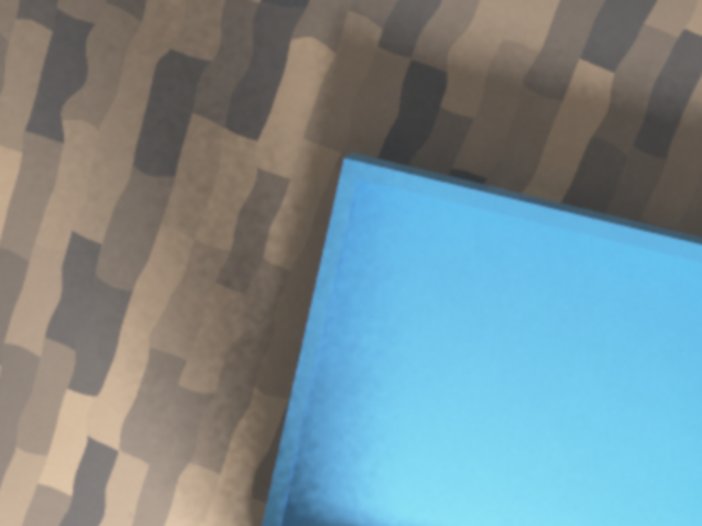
Prompt: Find the depth of the surface at column 589, row 24. Measure in millimetres.
Response: around 332 mm

Prompt: How distant is the surface at column 542, row 384 from the tray located at column 557, row 420? Measure in millimetres.
Response: around 20 mm

Prompt: From this vantage point, how far off is the surface at column 244, row 256? Measure in millimetres.
Response: around 374 mm

Prompt: What's the length of the vector from the surface at column 589, row 24 to the surface at column 163, row 82? Measure in millimetres.
Response: around 194 mm

